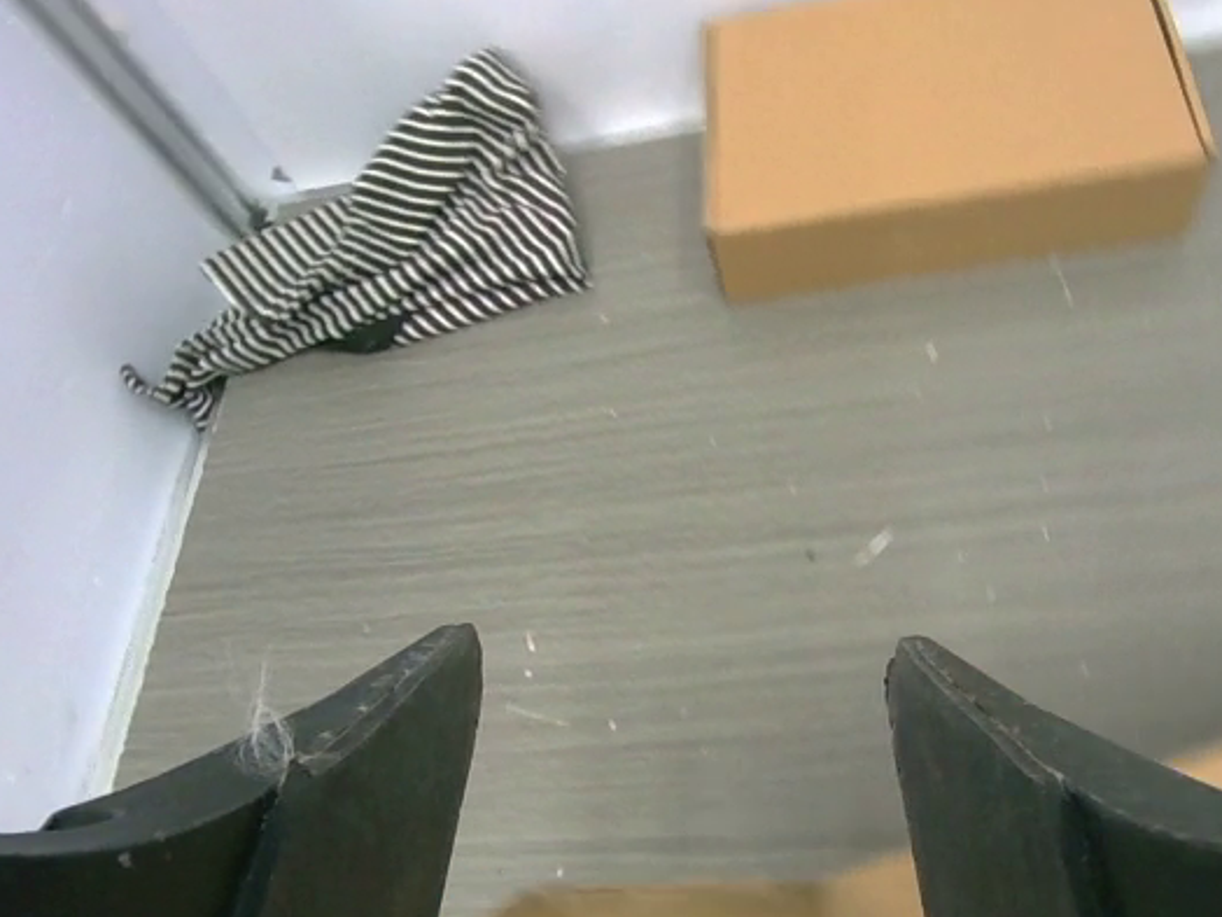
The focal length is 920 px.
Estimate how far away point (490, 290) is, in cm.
58.4
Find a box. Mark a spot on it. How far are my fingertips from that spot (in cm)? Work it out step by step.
Where the fingertips would meet: pixel (676, 643), depth ≈ 14.9 cm
Box: pixel (964, 120), depth ≈ 49.7 cm
Forward = object depth - fingertip depth = 49.7 - 14.9 = 34.8 cm
Right of the fingertips ≈ 15.3 cm
Down from the fingertips ≈ -24.6 cm
Straight-line distance = √(forward² + right² + down²) = √(34.8² + 15.3² + (-24.6)²) = 45.3 cm
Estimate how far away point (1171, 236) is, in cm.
50.4
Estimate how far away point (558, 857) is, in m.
0.433
